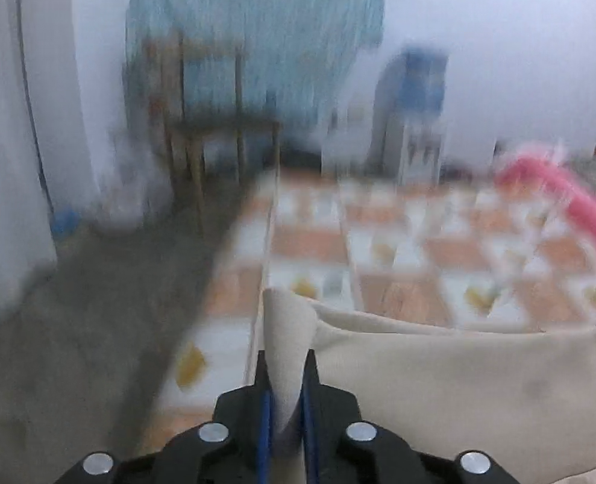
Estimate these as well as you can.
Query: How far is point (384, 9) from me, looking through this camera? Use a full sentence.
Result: Point (384, 9) sits 163.5 cm from the camera.
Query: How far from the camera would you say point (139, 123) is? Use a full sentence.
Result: The distance between the lens and point (139, 123) is 177.2 cm.
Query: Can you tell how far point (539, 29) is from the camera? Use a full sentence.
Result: The z-distance from the camera to point (539, 29) is 158.0 cm.
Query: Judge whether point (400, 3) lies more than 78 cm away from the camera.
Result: yes
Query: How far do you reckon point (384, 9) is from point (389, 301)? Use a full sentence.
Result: The estimated distance from point (389, 301) to point (384, 9) is 183.7 cm.
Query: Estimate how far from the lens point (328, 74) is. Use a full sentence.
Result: Measured from the camera, point (328, 74) is 182.2 cm away.
